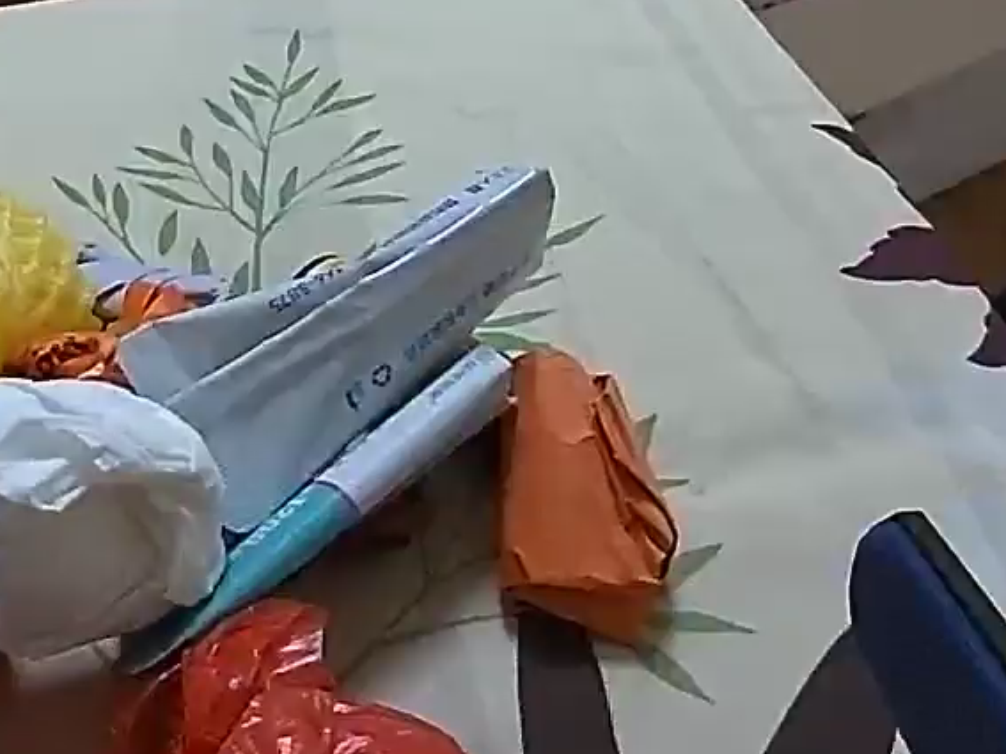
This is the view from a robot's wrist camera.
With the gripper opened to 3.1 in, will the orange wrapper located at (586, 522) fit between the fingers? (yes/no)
Yes.
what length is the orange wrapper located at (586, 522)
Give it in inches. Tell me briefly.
Best guess, 2.0 in.
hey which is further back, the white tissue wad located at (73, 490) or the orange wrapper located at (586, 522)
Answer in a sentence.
The orange wrapper is deeper.
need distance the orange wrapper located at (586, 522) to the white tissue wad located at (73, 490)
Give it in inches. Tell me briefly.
Approximately 3.8 in.
